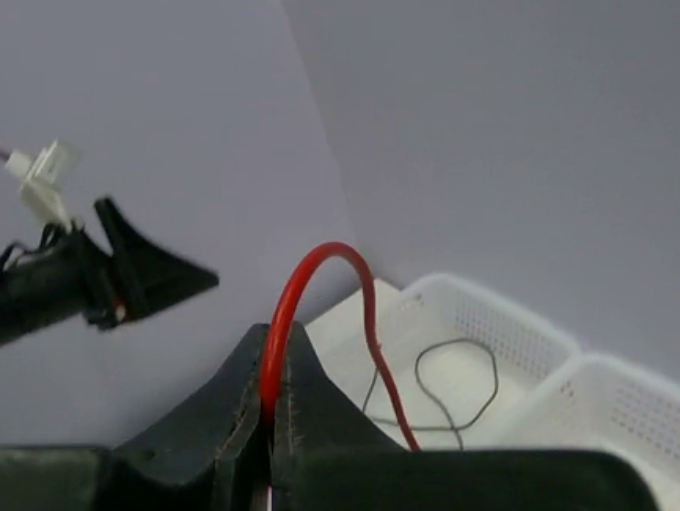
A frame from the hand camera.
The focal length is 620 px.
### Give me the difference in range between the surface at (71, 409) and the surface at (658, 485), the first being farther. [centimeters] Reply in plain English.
Taking the surface at (658, 485) as the reference, the surface at (71, 409) is farther away by 20.8 centimetres.

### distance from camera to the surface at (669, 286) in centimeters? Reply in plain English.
In camera coordinates, the surface at (669, 286) has a depth of 60.3 centimetres.

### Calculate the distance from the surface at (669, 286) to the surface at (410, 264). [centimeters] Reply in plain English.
The straight-line distance between the surface at (669, 286) and the surface at (410, 264) is 43.3 centimetres.

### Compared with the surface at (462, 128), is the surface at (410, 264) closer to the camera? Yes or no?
No

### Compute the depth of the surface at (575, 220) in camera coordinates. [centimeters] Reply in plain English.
The image puts the surface at (575, 220) at a depth of 65.8 centimetres.

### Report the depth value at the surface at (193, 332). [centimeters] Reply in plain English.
The depth of the surface at (193, 332) is 97.2 centimetres.

